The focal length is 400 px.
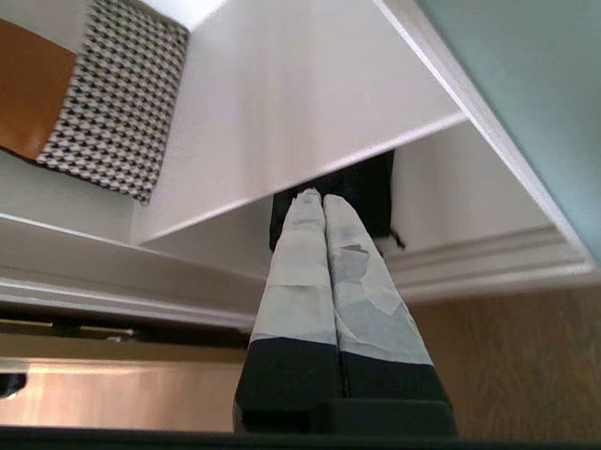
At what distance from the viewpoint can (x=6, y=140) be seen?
0.656 m

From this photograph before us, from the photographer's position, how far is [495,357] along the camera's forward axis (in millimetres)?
850

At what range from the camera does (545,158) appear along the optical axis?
0.370 meters

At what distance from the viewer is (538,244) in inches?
31.06

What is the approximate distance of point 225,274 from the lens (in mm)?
1071

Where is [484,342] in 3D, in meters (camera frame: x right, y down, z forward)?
(0.391, 0.251, 0.870)

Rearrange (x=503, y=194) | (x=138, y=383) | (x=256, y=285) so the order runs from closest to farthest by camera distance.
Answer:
(x=503, y=194) < (x=256, y=285) < (x=138, y=383)

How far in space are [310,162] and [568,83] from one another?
34.6 centimetres

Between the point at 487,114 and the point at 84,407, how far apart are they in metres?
2.179

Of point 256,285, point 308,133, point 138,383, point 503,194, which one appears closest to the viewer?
point 308,133

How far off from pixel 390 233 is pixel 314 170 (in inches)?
18.25

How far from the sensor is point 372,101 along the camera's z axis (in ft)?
1.780

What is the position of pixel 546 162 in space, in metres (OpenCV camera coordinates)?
(0.225, -0.057, 0.377)

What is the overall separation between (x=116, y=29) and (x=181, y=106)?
0.187 m

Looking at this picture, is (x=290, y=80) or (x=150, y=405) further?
(x=150, y=405)

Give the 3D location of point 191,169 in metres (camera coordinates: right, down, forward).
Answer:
(-0.213, -0.107, 0.774)

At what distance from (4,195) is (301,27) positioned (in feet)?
1.985

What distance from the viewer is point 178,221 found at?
76.4 centimetres

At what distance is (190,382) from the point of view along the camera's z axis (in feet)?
4.650

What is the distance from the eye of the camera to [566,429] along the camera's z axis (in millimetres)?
747

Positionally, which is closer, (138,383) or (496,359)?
(496,359)

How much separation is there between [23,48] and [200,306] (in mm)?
645
